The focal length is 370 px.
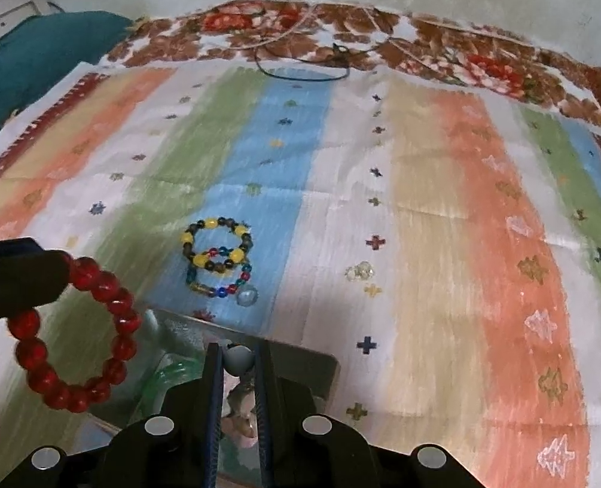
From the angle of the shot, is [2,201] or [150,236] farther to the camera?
[2,201]

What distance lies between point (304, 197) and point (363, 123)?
0.203m

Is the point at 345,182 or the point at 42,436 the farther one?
the point at 345,182

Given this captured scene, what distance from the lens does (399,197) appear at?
417 millimetres

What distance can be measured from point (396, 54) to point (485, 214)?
506 mm

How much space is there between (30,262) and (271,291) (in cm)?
24.8

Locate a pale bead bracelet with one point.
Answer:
(239, 358)

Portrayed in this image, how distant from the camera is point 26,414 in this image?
218 millimetres

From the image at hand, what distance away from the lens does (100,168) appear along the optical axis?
46.3 cm

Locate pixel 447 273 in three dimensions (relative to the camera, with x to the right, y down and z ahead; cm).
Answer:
(14.7, 2.7, 34.6)

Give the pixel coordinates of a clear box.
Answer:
(305, 363)

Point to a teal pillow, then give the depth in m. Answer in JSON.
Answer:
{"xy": [6, 68], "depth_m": 0.578}

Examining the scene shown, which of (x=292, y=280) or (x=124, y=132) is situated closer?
(x=292, y=280)

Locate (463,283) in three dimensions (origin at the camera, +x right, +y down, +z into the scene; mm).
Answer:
(162, 36, 338)

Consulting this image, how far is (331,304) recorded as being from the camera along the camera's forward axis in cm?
31.9

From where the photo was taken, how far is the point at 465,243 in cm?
37.3

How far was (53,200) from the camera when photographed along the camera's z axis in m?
0.415

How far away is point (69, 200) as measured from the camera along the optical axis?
16.30 inches

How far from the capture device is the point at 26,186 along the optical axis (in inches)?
17.37

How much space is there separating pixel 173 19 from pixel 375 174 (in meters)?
0.846
